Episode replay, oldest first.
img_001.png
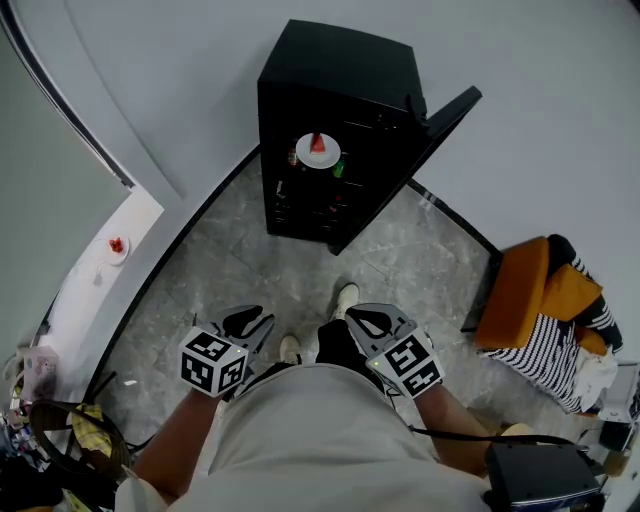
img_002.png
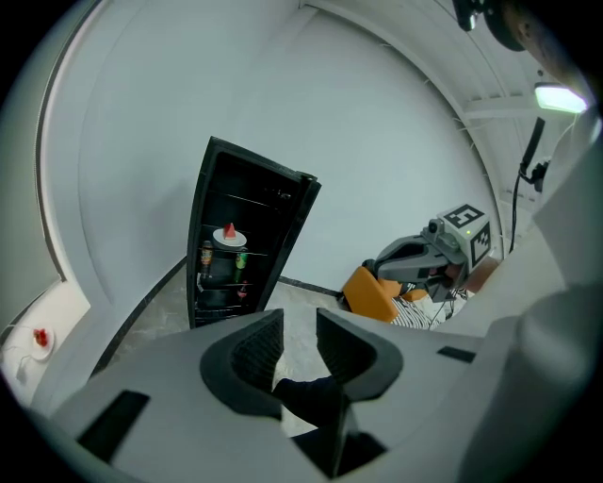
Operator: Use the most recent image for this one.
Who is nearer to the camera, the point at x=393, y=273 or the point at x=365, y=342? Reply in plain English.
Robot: Should be the point at x=365, y=342.
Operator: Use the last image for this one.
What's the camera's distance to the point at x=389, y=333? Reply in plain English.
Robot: Estimated at 6.2 centimeters.
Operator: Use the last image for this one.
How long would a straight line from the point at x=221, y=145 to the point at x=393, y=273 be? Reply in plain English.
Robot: Straight line: 50.2 centimeters.
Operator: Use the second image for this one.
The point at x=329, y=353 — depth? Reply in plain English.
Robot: I'd say 9.0 centimeters.
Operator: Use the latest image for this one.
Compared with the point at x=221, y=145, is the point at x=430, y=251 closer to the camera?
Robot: yes
